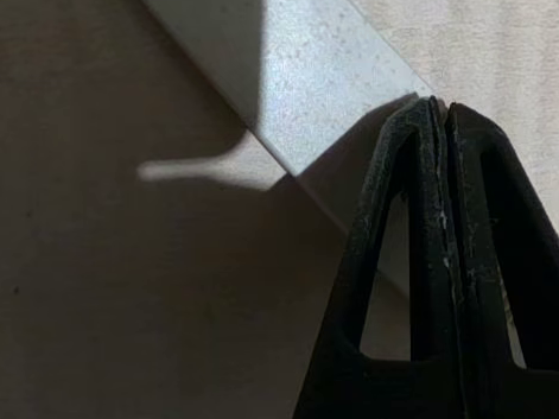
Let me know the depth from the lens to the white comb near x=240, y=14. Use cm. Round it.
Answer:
~12 cm
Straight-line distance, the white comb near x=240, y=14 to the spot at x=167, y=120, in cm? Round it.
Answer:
~2 cm
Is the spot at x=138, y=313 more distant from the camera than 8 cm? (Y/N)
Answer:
Y
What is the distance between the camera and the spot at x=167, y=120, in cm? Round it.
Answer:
~12 cm
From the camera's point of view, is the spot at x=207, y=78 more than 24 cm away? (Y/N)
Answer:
N
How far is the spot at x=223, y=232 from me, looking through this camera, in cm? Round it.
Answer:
~13 cm
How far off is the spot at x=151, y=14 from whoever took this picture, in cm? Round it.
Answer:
~11 cm
